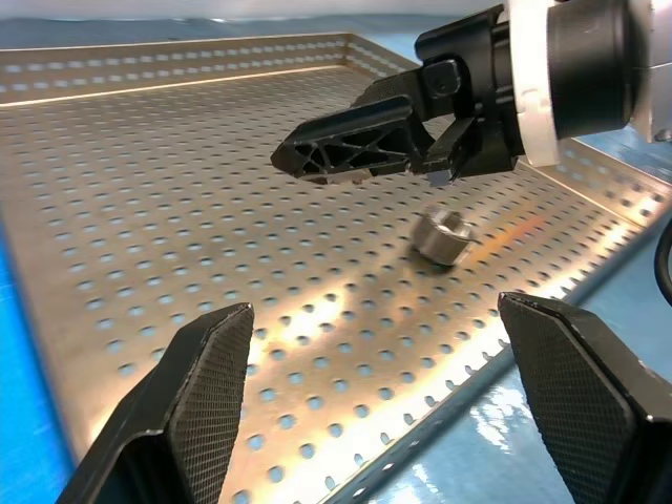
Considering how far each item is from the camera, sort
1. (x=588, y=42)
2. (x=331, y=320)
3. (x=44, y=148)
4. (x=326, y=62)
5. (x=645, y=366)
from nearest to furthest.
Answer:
1. (x=645, y=366)
2. (x=588, y=42)
3. (x=331, y=320)
4. (x=44, y=148)
5. (x=326, y=62)

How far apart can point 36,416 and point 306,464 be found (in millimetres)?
111

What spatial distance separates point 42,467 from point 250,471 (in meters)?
0.08

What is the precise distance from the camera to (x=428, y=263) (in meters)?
0.27

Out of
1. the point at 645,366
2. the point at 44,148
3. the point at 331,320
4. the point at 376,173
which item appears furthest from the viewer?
the point at 44,148

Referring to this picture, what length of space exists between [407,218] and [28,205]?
24.4 cm

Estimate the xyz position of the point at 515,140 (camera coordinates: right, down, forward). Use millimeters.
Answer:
(73, -47, 168)

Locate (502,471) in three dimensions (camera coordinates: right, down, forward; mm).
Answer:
(76, 99, 187)

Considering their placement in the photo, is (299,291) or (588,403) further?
(299,291)

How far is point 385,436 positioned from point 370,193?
188 mm

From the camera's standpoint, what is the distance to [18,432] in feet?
0.52

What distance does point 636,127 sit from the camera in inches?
5.89

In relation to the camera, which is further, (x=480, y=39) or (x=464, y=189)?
(x=464, y=189)

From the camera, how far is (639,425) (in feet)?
0.19

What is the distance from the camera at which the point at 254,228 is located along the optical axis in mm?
270

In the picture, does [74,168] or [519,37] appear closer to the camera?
[519,37]

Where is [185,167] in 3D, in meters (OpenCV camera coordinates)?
(-0.111, -0.065, 0.303)

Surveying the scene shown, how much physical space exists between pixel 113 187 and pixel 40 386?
142mm

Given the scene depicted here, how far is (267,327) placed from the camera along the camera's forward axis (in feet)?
0.71

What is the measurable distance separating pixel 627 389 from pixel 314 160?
0.502 feet

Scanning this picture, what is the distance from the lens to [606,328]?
0.07 meters

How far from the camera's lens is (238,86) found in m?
0.42

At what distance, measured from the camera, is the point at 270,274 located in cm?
24.3
